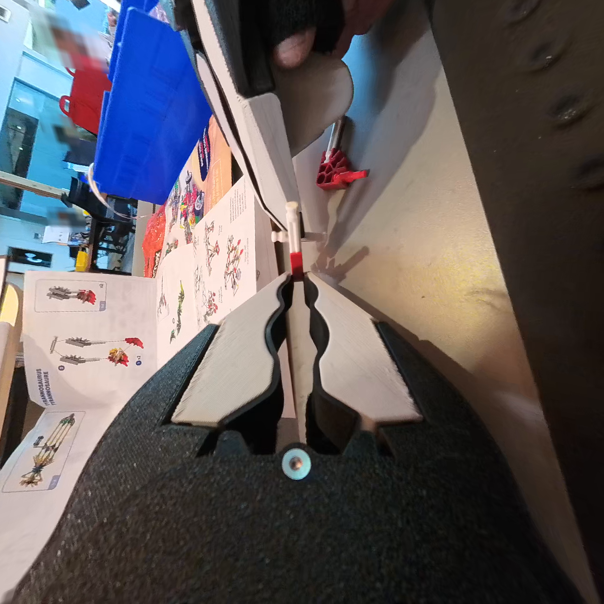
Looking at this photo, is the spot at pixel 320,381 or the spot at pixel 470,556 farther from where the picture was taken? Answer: The spot at pixel 320,381.
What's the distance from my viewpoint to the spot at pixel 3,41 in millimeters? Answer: 4510 mm.
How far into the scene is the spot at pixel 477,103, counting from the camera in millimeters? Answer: 93 mm.
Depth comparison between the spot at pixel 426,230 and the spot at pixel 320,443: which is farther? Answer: The spot at pixel 320,443.
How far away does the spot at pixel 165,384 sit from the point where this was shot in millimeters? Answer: 72 mm.
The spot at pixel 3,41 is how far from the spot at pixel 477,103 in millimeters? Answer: 8321 mm.
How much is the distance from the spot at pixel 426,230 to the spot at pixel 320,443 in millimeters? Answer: 126 mm.
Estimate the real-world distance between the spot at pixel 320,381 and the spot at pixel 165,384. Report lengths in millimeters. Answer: 44 mm.
